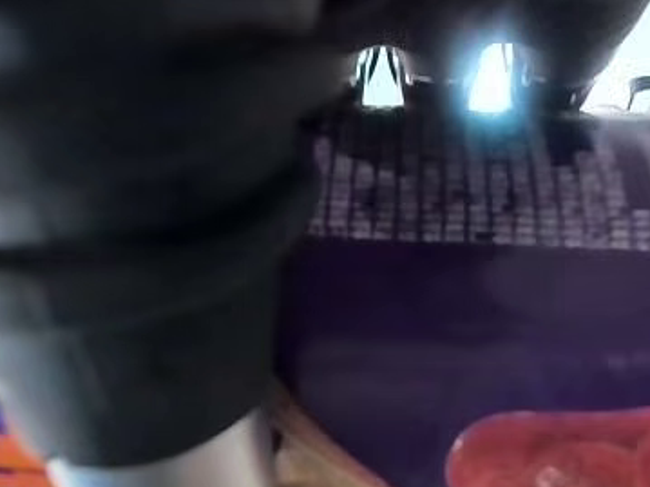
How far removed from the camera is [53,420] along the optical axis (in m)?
0.059

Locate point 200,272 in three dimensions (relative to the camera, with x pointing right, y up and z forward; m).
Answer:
(-0.012, -0.003, 0.054)

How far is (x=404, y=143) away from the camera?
86 millimetres

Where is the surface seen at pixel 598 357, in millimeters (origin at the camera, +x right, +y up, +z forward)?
(38, -16, 74)

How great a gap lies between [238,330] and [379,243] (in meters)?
0.025

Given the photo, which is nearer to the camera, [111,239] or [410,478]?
[111,239]

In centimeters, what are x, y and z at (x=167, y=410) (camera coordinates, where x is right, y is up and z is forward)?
(-1.7, -1.8, 5.9)

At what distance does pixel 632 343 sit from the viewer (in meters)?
0.074

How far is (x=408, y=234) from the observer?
0.252 ft

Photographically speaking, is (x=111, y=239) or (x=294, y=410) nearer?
(x=111, y=239)

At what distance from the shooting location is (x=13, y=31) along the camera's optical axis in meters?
0.042

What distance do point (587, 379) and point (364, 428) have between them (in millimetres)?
32

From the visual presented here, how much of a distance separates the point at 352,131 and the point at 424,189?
0.051 ft

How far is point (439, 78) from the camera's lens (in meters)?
0.096

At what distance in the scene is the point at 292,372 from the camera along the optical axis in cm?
7.6

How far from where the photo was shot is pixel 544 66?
3.54 inches

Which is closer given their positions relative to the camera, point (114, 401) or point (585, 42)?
point (114, 401)

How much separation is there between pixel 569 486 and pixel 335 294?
45 mm

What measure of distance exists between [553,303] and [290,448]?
0.043 m

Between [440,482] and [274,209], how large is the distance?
0.049 meters

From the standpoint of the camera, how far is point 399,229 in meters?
0.077
